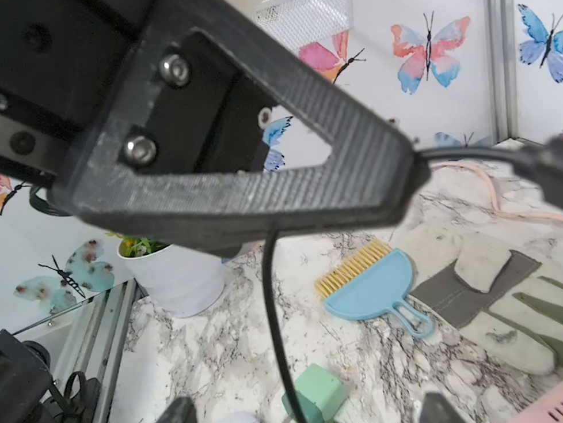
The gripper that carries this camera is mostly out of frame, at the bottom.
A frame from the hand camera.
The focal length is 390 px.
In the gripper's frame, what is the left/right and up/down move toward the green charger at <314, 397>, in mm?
right: 13 millimetres, down: 217 millimetres

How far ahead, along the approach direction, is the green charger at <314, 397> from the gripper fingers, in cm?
about 17.5 centimetres

